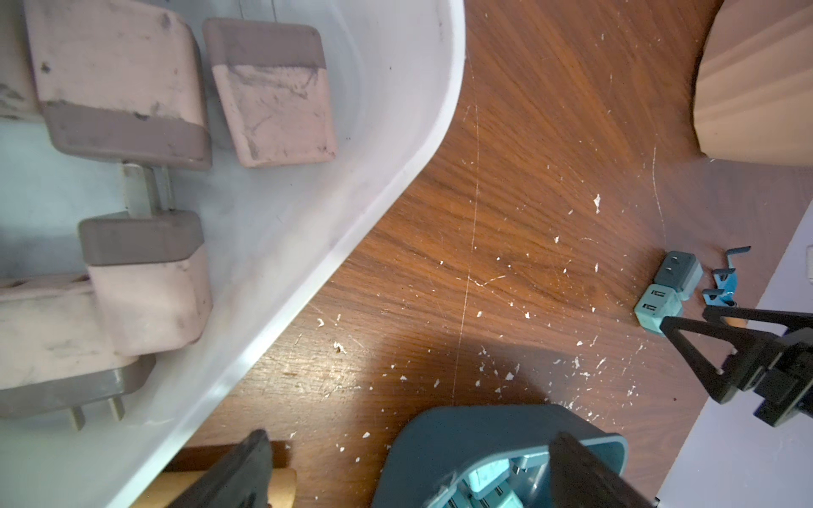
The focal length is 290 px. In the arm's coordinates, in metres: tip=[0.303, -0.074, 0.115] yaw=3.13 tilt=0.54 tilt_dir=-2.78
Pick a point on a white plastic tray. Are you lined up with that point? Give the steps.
White plastic tray: pixel (286, 219)
Going straight down, the gripper lands at: (332, 316)
Error right in the picture ≈ -0.021 m
Error up in the picture ≈ 0.057 m
Picture right, in the arm's axes = (cos(yaw), sin(yaw)) = (cos(3.13), sin(3.13)) = (-1.000, 0.012)
Picture up, in the arm's axes = (-sin(yaw), cos(yaw)) = (-0.012, -1.000)
Move = error right × picture right + error up × picture up = -0.021 × (-1.000, 0.012) + 0.057 × (-0.012, -1.000) = (0.020, -0.057) m
Target = tip + move = (0.303, -0.074) + (0.020, -0.057) = (0.323, -0.131) m
Length of the move = √(0.020² + (-0.057)²) = 0.060 m
Lined up (within 0.02 m)? 0.060 ≥ 0.02, so no
